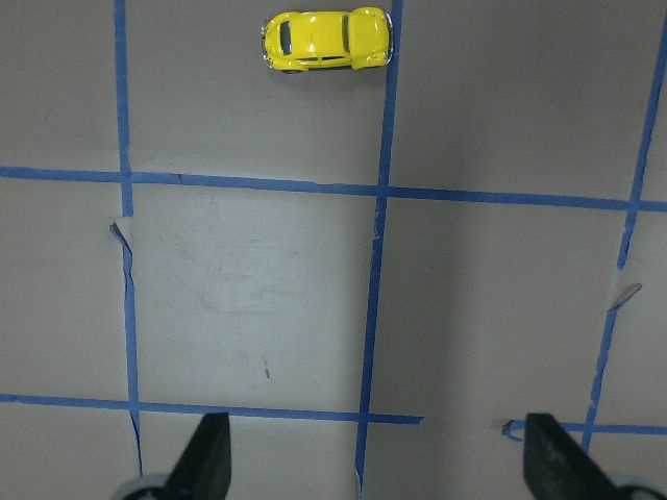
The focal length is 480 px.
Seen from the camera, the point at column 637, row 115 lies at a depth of forty-four centimetres.
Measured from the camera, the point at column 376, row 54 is forty-one centimetres away.
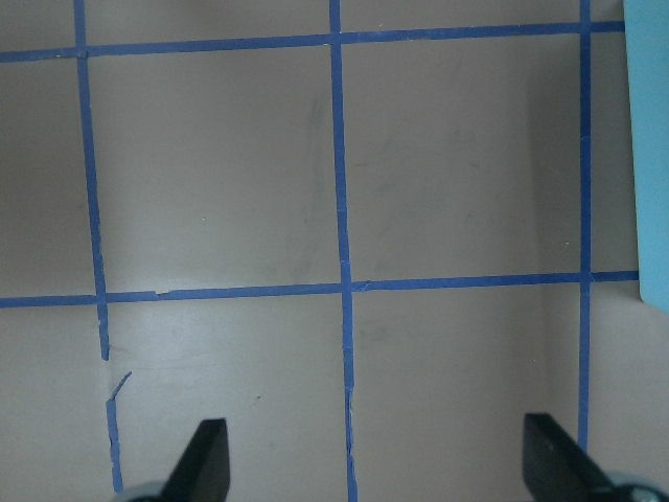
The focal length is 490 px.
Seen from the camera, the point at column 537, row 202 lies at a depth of forty-seven centimetres.
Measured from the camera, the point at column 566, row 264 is forty-eight centimetres away.
